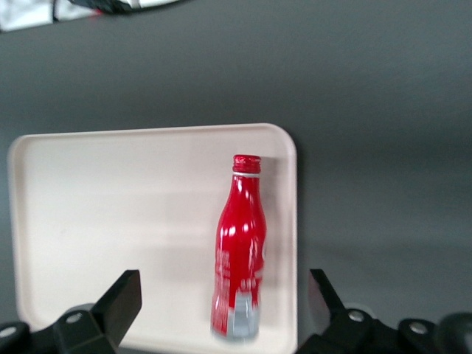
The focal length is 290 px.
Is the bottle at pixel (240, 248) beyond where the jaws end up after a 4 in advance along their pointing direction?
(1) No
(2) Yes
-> 2
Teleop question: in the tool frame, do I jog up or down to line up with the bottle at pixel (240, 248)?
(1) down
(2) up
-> 1
